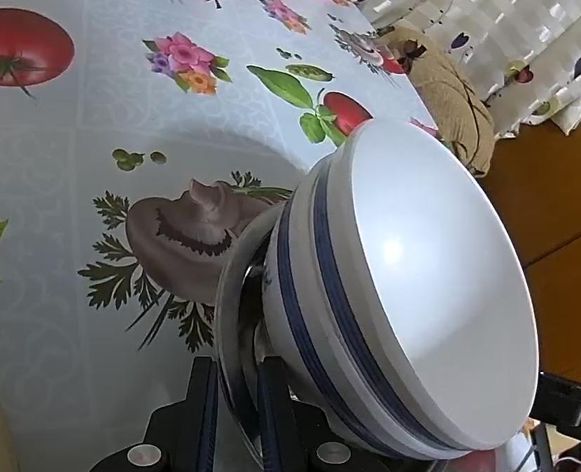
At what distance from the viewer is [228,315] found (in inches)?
5.23

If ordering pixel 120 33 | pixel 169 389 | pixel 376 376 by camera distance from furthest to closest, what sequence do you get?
1. pixel 120 33
2. pixel 169 389
3. pixel 376 376

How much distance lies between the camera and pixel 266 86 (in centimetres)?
27.4

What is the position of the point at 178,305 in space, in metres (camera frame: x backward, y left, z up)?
(-0.161, 0.043, -0.027)

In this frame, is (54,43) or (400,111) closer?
(54,43)

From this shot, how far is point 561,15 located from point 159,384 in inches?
38.77

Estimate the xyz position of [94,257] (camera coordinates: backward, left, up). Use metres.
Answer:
(-0.148, 0.072, -0.008)

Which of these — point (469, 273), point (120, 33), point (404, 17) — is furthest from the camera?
point (404, 17)

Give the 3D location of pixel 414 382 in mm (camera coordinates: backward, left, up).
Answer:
(-95, -30, -34)

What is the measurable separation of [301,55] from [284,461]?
0.319 m

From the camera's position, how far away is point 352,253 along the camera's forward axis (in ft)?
0.327

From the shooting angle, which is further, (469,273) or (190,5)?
(190,5)

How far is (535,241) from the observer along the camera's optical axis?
91.7 cm

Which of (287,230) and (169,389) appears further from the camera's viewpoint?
(169,389)

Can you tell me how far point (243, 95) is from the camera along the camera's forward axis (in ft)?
0.830

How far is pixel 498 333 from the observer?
0.508 feet

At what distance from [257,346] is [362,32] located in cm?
44.2

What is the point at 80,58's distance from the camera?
0.622 ft

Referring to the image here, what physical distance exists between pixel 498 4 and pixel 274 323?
0.906 m

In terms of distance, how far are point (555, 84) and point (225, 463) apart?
95.5 cm

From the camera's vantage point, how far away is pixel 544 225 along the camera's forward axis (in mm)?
901

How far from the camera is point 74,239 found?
14.6 centimetres

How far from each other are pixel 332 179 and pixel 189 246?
3.39 inches
